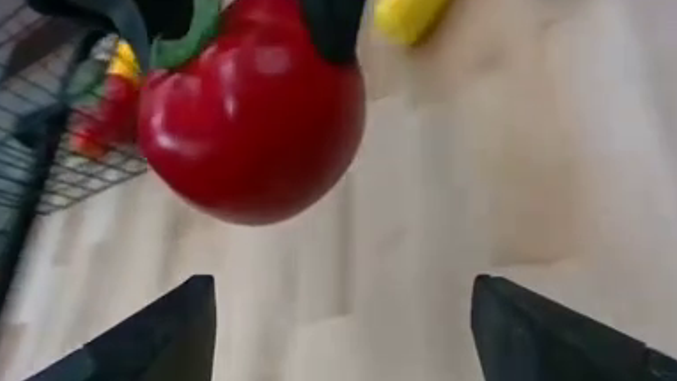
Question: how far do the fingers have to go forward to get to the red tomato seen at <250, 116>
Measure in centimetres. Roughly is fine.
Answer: 5

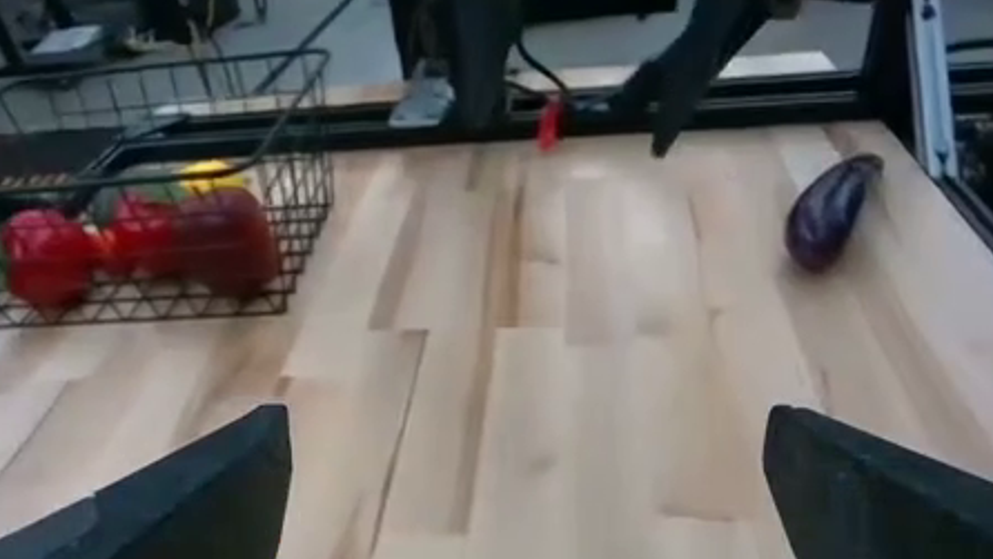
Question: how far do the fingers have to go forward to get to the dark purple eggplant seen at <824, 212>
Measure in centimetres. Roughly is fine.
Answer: 36

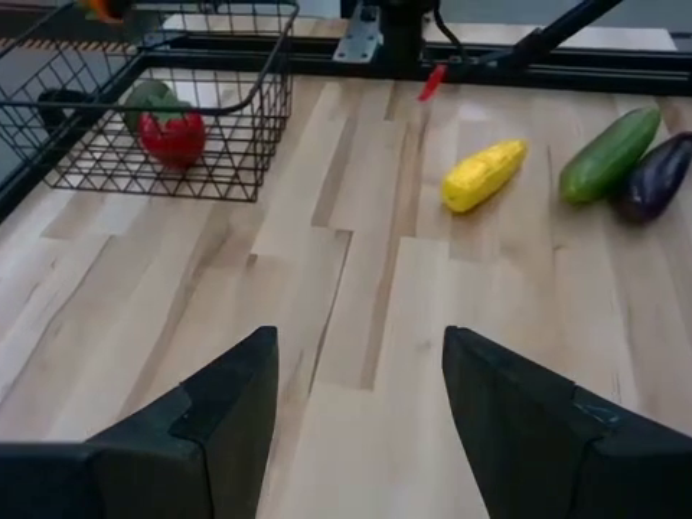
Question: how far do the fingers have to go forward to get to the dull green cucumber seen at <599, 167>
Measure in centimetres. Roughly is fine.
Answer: 33

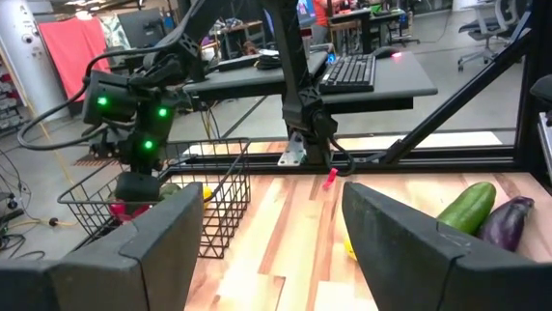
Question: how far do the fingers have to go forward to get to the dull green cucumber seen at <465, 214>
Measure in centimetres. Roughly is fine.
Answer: 26

